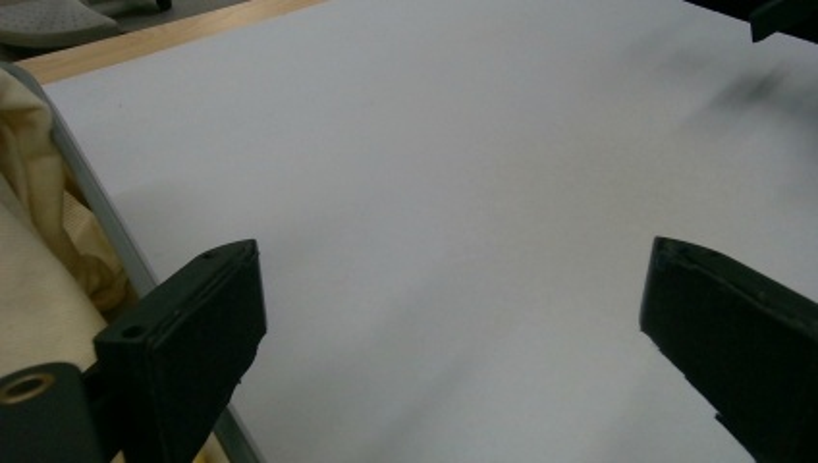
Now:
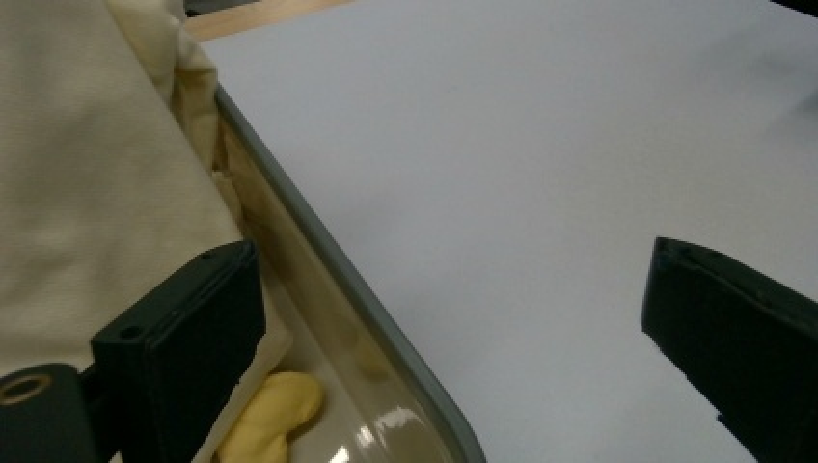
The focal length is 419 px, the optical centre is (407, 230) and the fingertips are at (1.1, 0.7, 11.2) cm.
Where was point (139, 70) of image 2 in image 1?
out of view
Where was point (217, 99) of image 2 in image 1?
[53, 137]
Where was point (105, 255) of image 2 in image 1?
out of view
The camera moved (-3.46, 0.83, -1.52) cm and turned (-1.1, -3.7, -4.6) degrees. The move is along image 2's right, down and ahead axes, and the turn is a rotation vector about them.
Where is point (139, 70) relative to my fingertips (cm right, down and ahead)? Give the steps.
In image 1: out of view, so can't triangulate
Estimated depth ~ 12.3 cm
Right of the camera = (x - centre x) * depth / focal length = (139 - 407) * 12.3 / 419 = -7.9 cm
Down from the camera = (y - centre y) * depth / focal length = (70 - 230) * 12.3 / 419 = -4.7 cm
From the fingertips = (right, down, depth) - fingertips = (-7.9, -4.7, 12.3) - (1.1, 0.7, 11.2) = (-9.0, -5.4, 1.1) cm
Between the fingers? no
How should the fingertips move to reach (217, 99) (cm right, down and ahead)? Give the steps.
In image 1: (53, 137)
Lens distortion: small
Without the rotation = (53, 137) rotated by (1.1, 3.7, 4.6) degrees = (104, 108)
Shift in x = 104 - 217 = -113 px
Pixels from centre = 104 - 407 = -303 px
Depth = (focal length * move right - pixels from centre * move ahead) / shift = (419 * (-3.46) - (-303) * (-1.52)) / (-113) = (-1449.74 - 460.56) / (-113) = -1910.3 / (-113) = 16.9 cm
Right of the camera = (x - centre x) * depth / focal length = (217 - 407) * 16.9 / 419 = -7.7 cm
Down from the camera = (y - centre y) * depth / focal length = (99 - 230) * 16.9 / 419 = -5.3 cm
From the fingertips = (right, down, depth) - fingertips = (-7.7, -5.3, 16.9) - (1.1, 0.7, 11.2) = (-8.8, -6.0, 5.7) cm
Between the fingers? no
